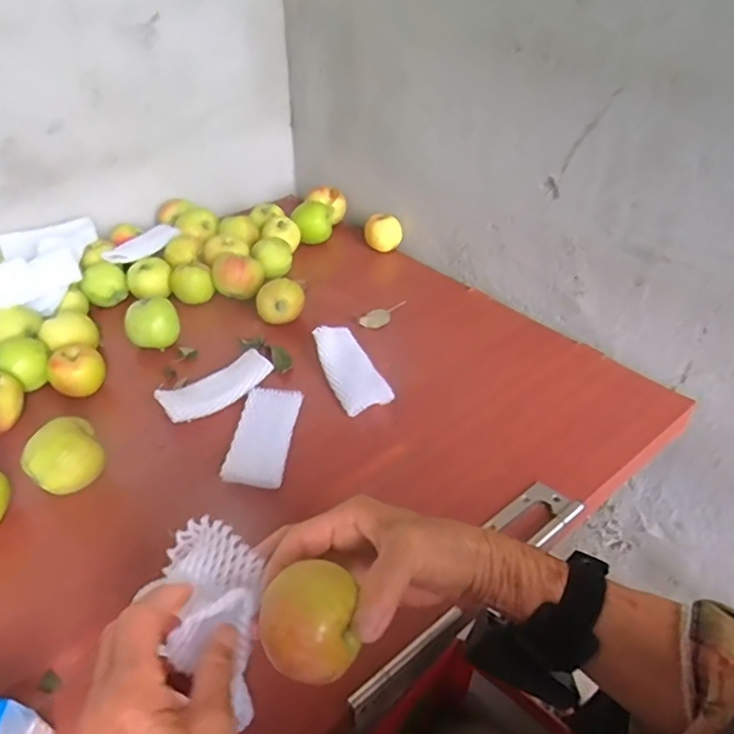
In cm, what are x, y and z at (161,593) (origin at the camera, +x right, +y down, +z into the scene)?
(-11.3, 12.4, 30.8)

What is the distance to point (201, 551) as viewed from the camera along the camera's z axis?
342 mm

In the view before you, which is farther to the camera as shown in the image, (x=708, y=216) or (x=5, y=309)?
(x=5, y=309)

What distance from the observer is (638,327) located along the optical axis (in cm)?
63.8

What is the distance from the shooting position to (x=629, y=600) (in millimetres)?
322

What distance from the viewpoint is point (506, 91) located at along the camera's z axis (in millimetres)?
639

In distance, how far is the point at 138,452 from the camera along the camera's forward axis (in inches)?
21.76

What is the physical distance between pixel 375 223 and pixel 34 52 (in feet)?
1.642

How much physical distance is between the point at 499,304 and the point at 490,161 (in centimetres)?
17.5

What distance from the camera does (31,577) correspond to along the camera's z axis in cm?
46.0

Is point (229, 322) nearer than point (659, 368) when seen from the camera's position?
No

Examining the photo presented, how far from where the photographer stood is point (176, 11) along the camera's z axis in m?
0.799

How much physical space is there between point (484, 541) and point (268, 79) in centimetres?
83.3

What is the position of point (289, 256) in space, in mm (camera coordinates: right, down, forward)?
(-112, -159, 815)

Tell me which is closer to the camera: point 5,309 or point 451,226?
point 5,309

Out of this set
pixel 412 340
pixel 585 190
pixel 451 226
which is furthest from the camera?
pixel 451 226

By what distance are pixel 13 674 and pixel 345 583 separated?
276mm

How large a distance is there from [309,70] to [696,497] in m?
0.774

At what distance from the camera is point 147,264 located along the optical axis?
74.9cm

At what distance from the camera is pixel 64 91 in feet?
2.556

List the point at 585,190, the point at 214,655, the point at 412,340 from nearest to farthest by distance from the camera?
1. the point at 214,655
2. the point at 585,190
3. the point at 412,340

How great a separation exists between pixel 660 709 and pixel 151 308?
596 mm

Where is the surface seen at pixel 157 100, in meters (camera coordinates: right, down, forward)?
(-0.321, -0.408, 0.859)
